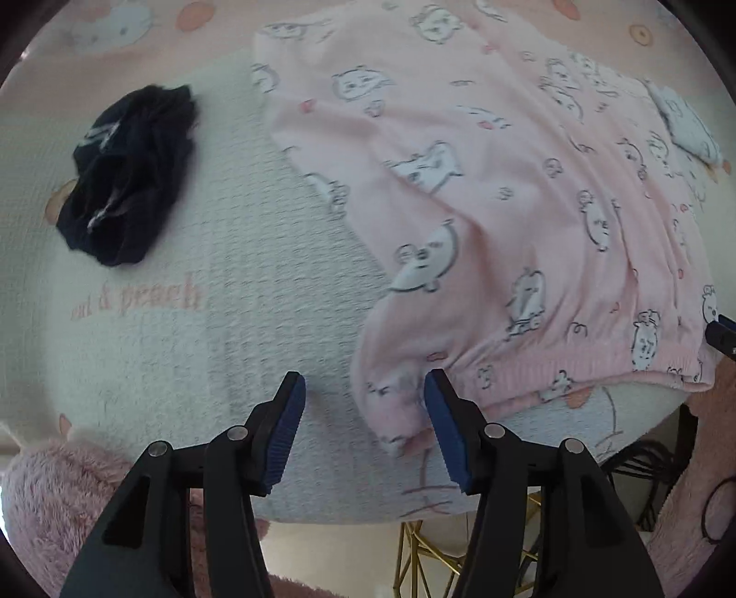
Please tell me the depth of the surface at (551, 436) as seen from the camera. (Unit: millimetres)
143
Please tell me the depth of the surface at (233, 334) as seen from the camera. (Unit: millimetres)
161
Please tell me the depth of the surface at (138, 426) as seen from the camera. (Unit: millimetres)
158
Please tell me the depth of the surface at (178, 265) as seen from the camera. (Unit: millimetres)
169
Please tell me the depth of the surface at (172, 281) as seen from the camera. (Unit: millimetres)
168
